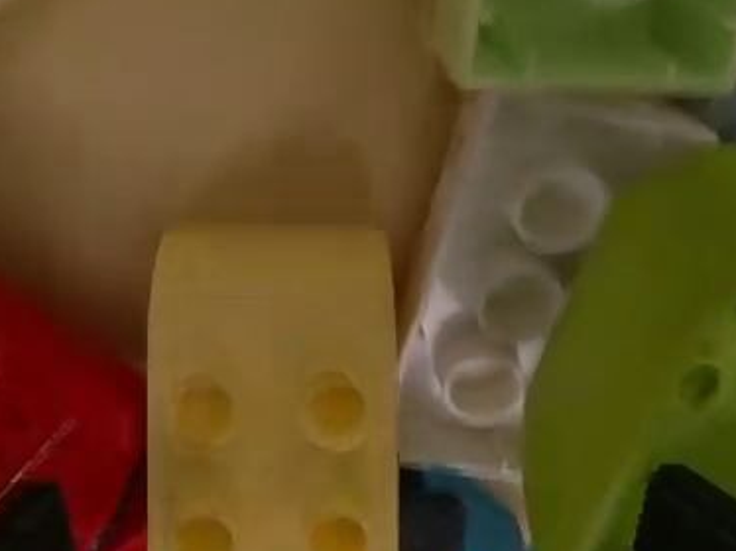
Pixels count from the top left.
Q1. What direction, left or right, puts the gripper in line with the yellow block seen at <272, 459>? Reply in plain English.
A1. In this image, the yellow block seen at <272, 459> sits on the gripper's left.

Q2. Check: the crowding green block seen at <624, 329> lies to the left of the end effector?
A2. No

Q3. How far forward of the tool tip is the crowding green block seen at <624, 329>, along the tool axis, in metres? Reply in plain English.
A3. The forward offset of the crowding green block seen at <624, 329> from the gripper's fingertips along the gripper's axis is 0.014 metres.

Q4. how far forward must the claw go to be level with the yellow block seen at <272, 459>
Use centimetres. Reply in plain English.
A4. The approach-axis offset between the TCP and the yellow block seen at <272, 459> is 0.8 centimetres.

